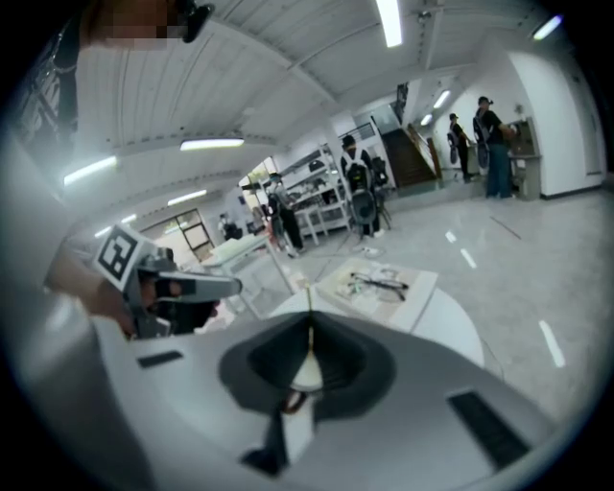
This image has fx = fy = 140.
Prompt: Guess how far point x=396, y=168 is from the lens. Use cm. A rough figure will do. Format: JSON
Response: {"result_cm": 448}

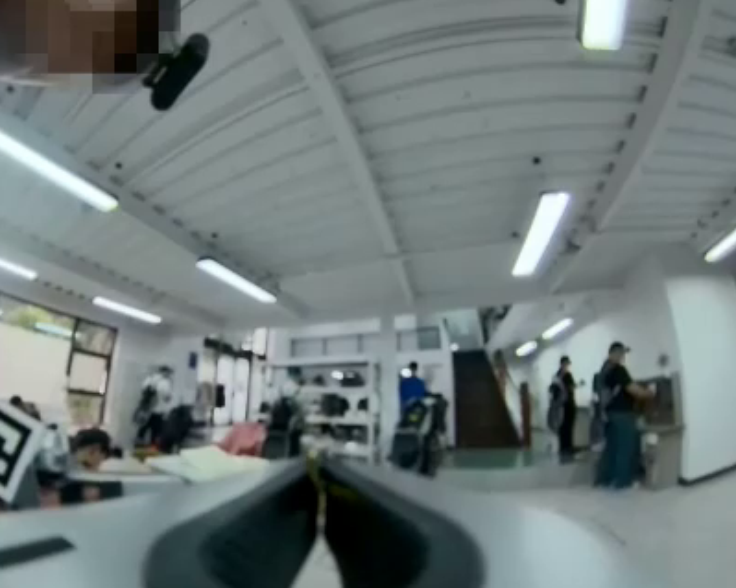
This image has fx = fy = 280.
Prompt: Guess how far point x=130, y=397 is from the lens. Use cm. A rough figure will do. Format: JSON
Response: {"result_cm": 449}

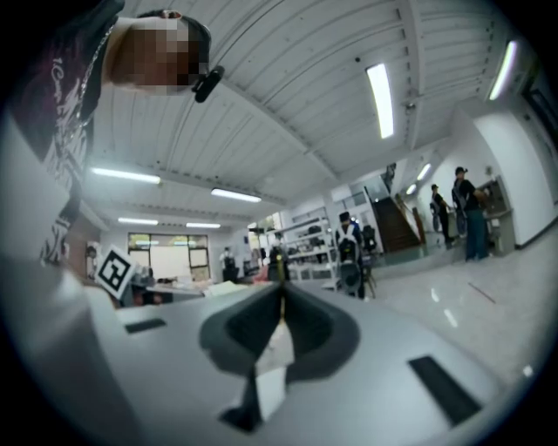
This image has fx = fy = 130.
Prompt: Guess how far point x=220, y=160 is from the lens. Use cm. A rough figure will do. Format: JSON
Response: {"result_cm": 219}

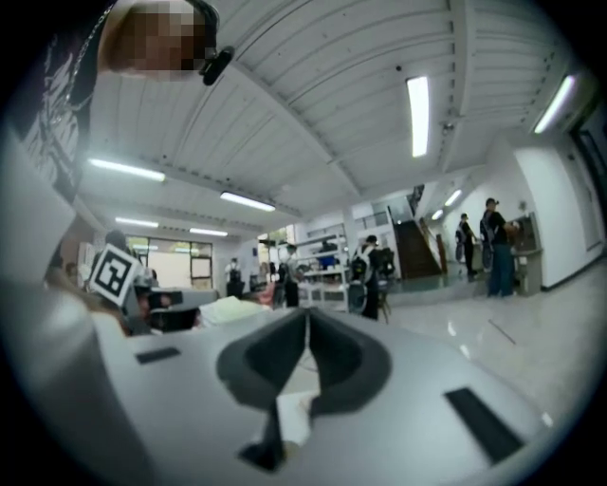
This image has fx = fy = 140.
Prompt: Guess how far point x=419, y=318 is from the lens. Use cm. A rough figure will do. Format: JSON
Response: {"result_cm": 193}

